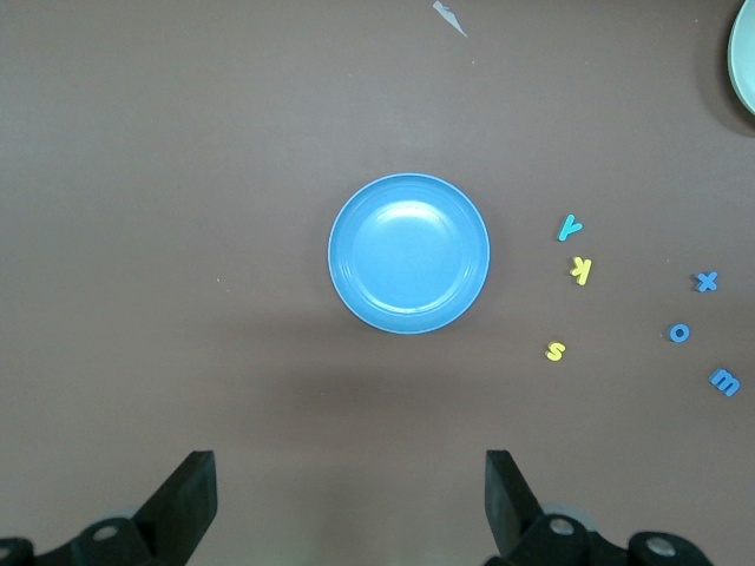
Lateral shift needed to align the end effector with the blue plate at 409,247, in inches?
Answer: 1.8in to the right
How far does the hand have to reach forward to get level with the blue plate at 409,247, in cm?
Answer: 41.9cm
